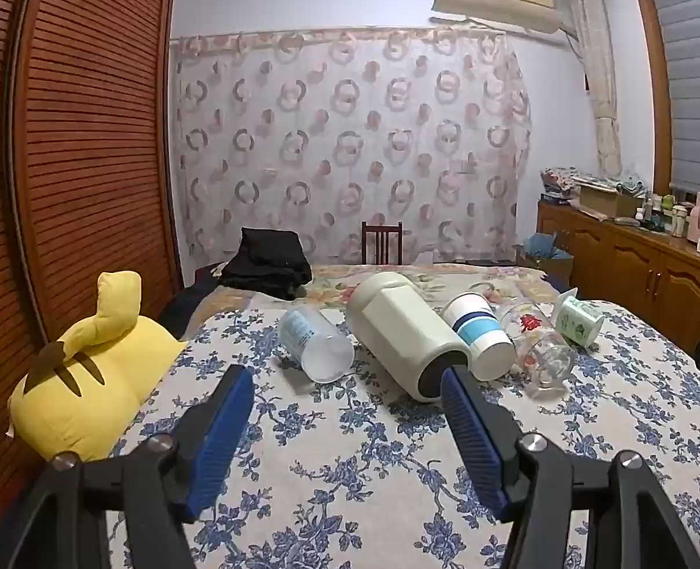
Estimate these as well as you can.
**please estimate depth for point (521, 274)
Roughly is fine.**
55 in.

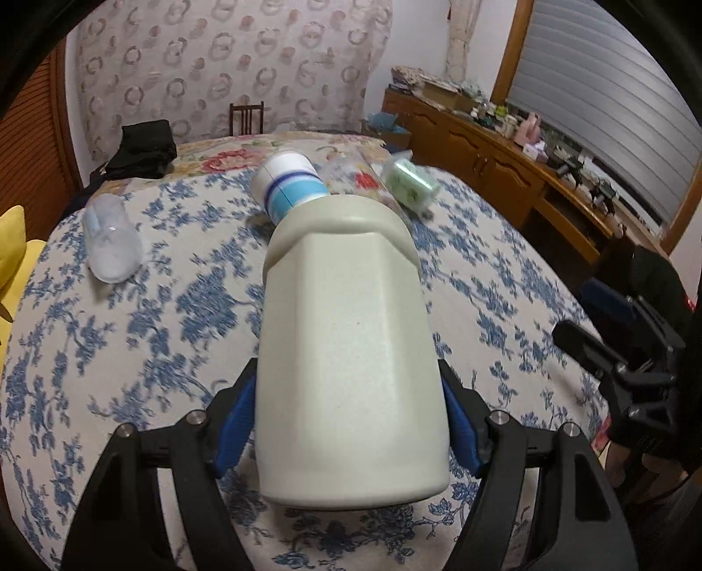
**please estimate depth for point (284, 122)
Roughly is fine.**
65 in.

